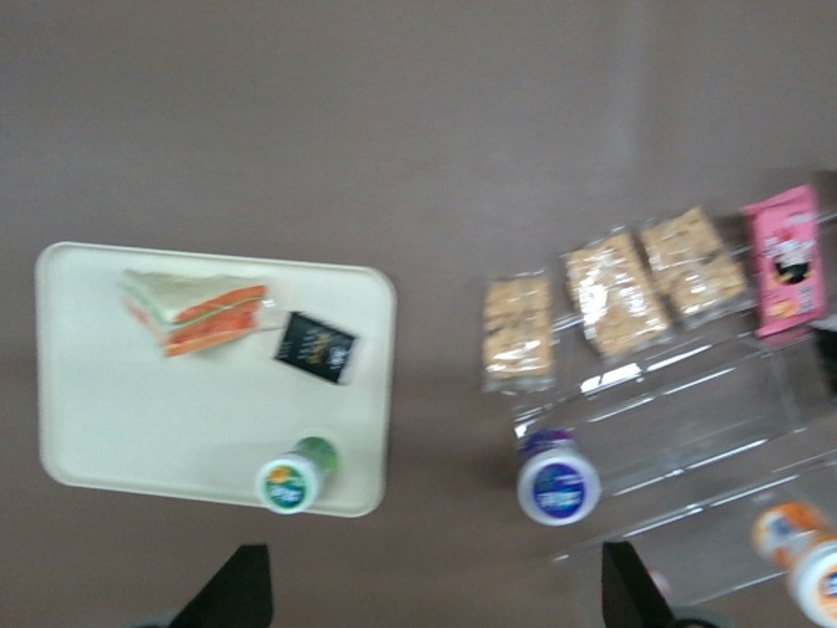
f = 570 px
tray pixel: [133, 419]
